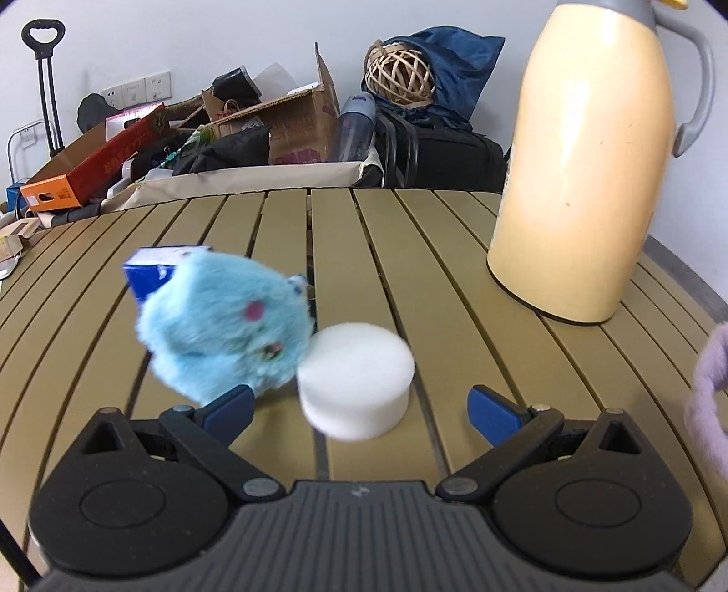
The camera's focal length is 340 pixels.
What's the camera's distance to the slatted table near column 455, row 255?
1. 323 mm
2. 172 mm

1. 323 mm

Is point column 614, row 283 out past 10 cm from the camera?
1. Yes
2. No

1. Yes

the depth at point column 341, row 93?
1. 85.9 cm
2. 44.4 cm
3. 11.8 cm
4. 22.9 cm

1. 85.9 cm

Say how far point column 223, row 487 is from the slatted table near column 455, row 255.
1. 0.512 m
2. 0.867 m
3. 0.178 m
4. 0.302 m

4. 0.302 m

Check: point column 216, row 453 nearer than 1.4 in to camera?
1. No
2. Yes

1. No

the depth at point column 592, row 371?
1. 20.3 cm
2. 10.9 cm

1. 20.3 cm

